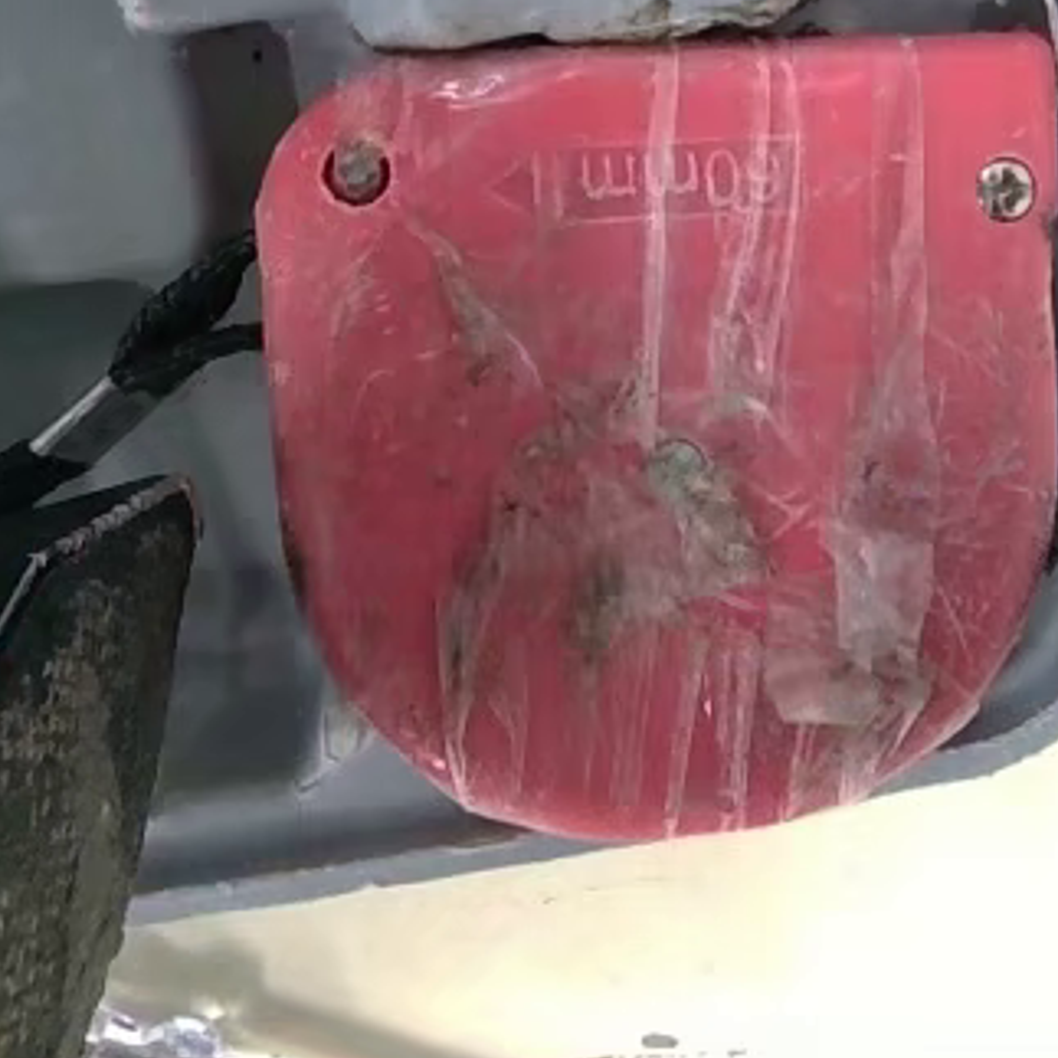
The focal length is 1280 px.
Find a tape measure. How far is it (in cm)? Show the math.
Pixel: (669, 424)
Endpoints: (653, 47), (679, 833)
Span in the image = sqrt((679 - 653)**2 + (833 - 47)**2) = 786 px
Physical span ~ 5.6 cm
Depth = focal length * physical span / span in the image = 1280 * 5.6 / 786 = 9.1 cm
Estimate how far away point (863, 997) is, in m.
0.135
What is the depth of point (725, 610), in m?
0.092
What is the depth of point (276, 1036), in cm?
13.3
